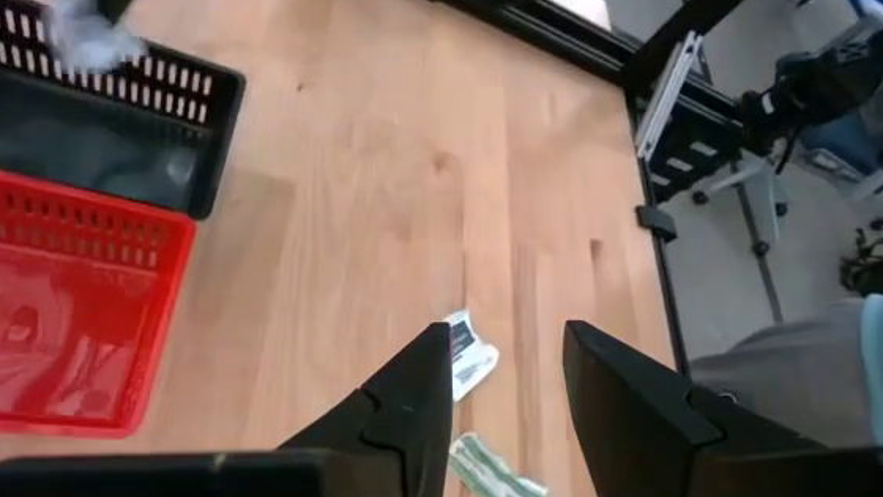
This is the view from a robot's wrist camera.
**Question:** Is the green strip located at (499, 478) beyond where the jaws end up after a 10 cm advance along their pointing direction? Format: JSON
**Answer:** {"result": true}

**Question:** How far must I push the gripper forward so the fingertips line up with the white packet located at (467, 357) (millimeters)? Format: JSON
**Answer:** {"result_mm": 228}

